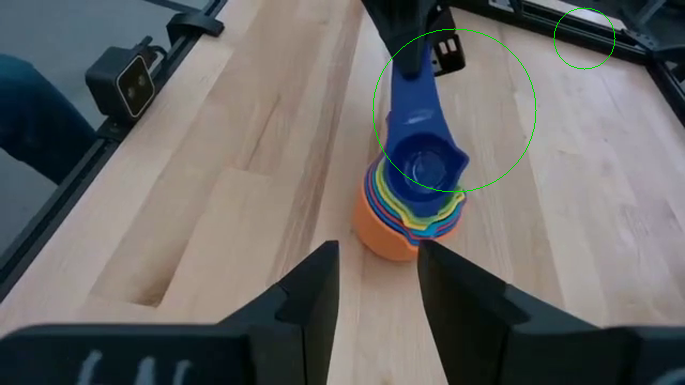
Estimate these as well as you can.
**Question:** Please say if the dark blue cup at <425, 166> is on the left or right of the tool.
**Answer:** right

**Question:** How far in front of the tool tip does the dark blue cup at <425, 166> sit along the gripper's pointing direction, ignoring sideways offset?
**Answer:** 15.8 centimetres

